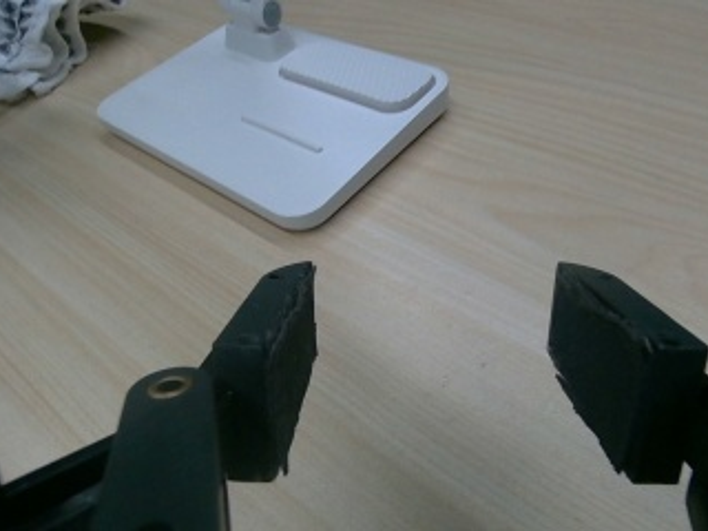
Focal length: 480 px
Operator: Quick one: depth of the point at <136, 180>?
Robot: 0.251 metres
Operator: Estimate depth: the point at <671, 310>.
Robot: 0.160 metres
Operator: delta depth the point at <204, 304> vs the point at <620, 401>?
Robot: 0.123 metres
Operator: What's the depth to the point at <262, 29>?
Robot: 0.276 metres
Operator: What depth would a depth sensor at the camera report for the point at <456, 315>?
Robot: 0.173 metres
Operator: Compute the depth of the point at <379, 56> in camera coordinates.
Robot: 0.263 metres
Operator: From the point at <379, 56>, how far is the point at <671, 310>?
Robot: 0.193 metres
